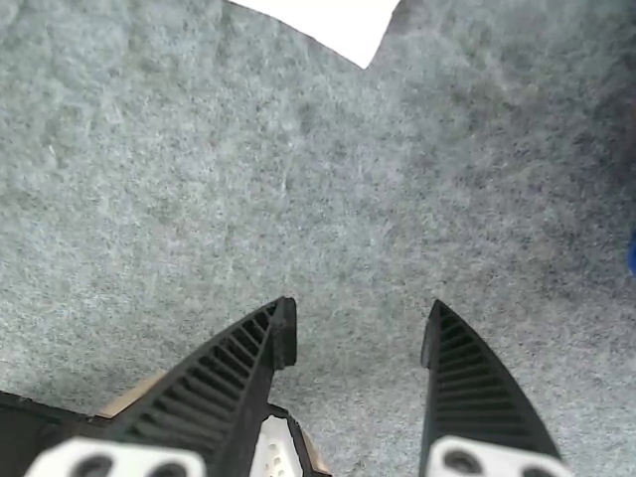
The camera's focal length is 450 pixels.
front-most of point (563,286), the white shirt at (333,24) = The white shirt at (333,24).
